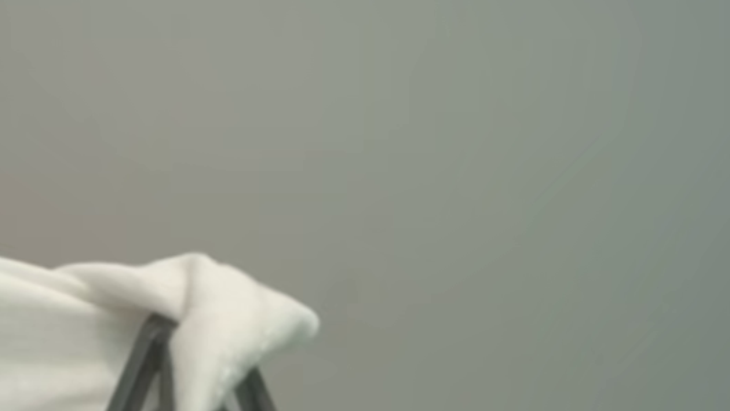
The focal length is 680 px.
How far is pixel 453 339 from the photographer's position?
0.405m

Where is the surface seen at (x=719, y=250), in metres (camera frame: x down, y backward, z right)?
(0.026, -0.413, 0.180)

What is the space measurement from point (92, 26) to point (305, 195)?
0.144 meters

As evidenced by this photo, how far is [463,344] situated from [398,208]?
8.8 cm

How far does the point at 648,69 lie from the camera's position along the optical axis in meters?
0.386

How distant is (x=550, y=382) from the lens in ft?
1.374

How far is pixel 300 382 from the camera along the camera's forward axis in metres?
0.400

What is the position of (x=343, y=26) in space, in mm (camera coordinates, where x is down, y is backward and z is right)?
(-89, -357, -12)

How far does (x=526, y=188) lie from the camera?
15.40 inches

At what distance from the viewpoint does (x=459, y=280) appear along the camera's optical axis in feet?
1.303

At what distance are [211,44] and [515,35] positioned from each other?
0.492ft

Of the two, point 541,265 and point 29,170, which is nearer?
point 29,170

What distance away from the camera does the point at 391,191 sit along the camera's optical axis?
0.381m

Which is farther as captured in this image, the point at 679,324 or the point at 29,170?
the point at 679,324

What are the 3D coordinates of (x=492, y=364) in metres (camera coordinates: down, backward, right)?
(0.092, -0.411, 0.070)

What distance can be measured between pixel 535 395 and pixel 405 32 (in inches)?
8.56

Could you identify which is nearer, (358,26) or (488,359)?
(358,26)

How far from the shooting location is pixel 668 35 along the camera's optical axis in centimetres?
38.3

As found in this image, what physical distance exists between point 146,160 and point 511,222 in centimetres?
19.8

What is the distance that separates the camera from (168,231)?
1.200 feet

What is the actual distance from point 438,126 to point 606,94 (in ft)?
0.267
